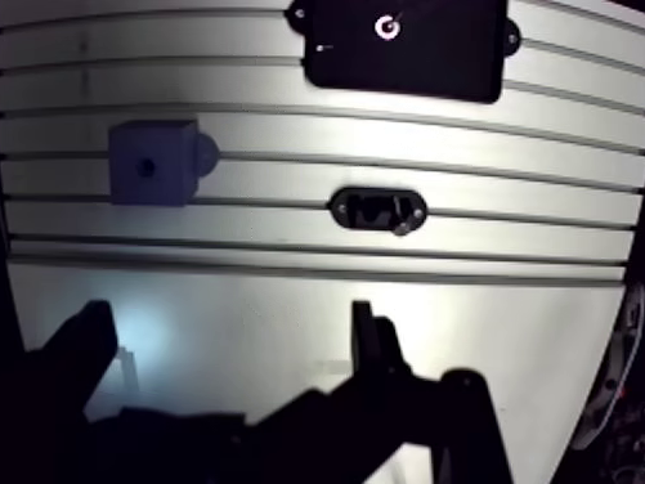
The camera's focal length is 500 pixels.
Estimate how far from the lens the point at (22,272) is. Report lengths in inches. 20.6 inches.
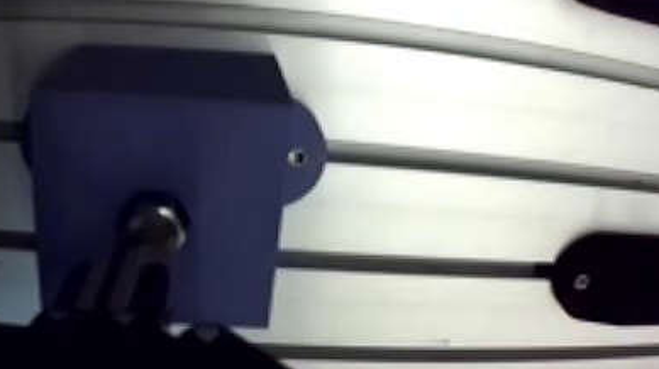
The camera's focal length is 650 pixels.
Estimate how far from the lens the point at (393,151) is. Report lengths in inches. 10.6 inches.
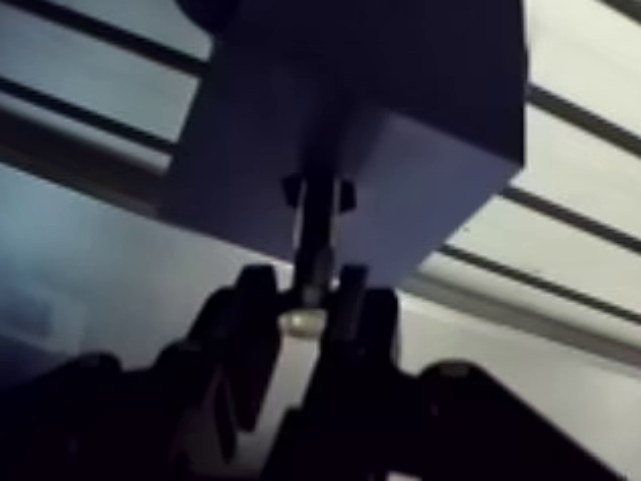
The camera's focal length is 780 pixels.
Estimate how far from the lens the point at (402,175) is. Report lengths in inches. 7.3 inches.
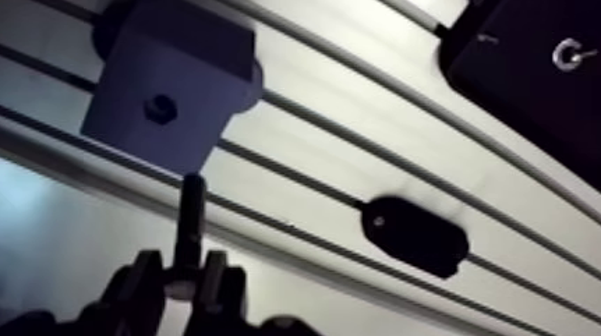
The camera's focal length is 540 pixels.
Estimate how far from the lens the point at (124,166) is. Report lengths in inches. 15.4 inches.
